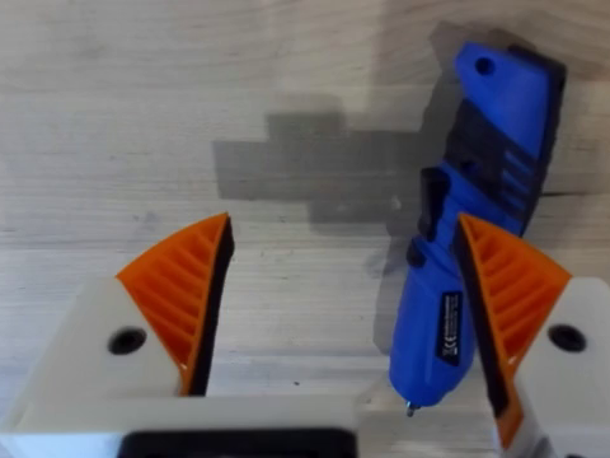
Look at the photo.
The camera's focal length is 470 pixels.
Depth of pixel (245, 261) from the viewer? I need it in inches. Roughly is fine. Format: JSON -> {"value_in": 11}
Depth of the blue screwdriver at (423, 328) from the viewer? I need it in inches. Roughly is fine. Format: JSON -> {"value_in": 9}
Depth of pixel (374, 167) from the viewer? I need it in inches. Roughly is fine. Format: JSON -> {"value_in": 9}
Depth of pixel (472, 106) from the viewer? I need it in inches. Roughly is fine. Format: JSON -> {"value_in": 7}
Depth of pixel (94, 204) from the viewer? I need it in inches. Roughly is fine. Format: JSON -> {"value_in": 10}
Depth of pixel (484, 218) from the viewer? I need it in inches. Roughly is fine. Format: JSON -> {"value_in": 8}
